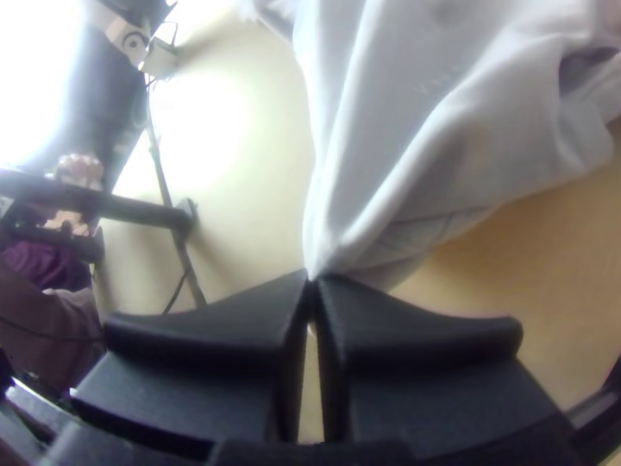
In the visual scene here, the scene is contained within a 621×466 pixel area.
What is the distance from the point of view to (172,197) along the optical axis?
37.3 cm

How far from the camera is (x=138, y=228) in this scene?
42.8 cm

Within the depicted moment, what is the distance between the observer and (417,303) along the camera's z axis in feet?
0.64

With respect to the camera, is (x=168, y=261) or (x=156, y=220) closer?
(x=156, y=220)

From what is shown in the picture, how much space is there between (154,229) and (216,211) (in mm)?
146

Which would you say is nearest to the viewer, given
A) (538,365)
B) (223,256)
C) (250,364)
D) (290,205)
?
(250,364)

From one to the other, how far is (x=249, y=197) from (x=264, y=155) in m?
0.04

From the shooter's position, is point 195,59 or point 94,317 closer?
point 195,59

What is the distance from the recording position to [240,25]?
1.145 ft

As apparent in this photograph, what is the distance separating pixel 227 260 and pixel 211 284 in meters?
0.04

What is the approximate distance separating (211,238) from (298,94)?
18.0 cm

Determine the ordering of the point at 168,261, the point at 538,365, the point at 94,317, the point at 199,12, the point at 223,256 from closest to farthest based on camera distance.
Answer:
the point at 538,365 → the point at 223,256 → the point at 168,261 → the point at 199,12 → the point at 94,317

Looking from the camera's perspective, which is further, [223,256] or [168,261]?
[168,261]

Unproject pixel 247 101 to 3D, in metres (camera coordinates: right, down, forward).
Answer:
(-0.073, -0.149, 0.311)

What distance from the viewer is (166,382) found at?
0.130 ft

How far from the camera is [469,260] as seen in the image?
178 mm

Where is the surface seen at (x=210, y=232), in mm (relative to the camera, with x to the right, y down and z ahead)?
(-111, 1, 319)

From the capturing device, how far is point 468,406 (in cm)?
3.4

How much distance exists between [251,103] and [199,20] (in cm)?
32.1

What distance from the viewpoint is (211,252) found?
12.39 inches

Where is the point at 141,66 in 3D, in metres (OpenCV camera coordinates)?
(-0.311, -0.290, 0.407)

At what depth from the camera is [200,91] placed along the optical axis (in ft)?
1.23

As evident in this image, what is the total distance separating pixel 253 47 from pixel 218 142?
0.14m
